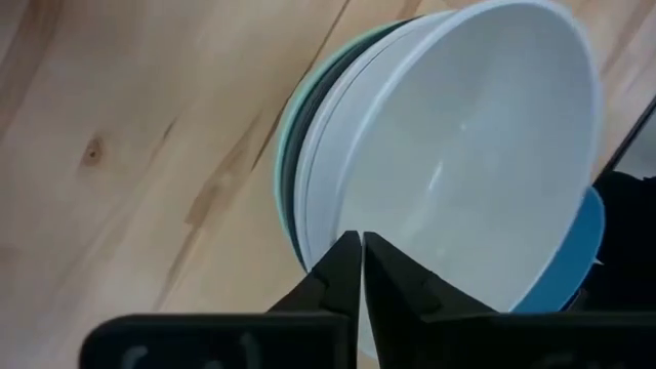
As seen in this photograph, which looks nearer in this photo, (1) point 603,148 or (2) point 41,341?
(2) point 41,341

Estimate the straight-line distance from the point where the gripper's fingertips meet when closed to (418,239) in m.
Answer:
0.096

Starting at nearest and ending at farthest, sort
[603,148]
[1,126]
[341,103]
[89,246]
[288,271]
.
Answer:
[341,103], [1,126], [89,246], [288,271], [603,148]

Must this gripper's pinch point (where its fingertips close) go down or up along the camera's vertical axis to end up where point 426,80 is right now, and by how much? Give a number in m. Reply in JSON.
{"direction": "up", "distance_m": 0.072}

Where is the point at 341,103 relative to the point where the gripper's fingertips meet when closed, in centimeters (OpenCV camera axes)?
(-0.6, -4.9, 0.9)

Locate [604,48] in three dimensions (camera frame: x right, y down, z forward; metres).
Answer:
(0.266, -0.135, 0.319)

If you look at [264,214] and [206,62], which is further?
[264,214]

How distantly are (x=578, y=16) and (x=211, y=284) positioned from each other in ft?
1.254

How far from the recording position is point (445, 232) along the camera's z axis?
195 mm

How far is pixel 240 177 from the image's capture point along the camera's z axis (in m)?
0.221

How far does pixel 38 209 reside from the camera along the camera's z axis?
182 millimetres

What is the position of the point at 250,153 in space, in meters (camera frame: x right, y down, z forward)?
(-0.053, -0.023, 0.219)

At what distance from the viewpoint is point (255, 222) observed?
0.777 feet

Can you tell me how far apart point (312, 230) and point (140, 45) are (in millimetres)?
144

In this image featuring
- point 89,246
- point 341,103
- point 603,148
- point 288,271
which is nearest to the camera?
point 341,103

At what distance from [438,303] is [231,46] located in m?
0.186

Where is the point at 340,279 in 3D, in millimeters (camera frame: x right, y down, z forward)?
(2, 19, 71)

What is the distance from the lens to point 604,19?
307mm

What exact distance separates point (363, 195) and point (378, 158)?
2.2 cm

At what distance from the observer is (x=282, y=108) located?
8.56 inches

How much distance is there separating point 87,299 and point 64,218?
0.057m

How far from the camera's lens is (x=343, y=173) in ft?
0.333

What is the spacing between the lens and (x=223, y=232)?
0.230 metres

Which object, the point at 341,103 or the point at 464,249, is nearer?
the point at 341,103

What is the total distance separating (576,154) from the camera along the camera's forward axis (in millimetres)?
166

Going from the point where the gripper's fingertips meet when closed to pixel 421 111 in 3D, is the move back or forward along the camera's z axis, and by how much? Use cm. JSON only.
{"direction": "forward", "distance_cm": 6.6}

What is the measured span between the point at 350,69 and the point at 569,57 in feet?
0.327
